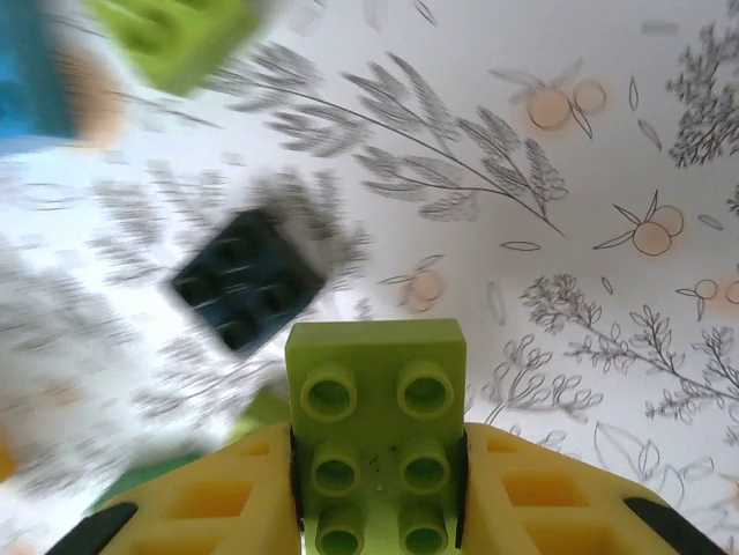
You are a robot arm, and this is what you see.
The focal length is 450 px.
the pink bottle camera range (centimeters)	Not in the image.
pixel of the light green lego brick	(378, 399)
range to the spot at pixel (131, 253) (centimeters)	14
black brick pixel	(248, 295)
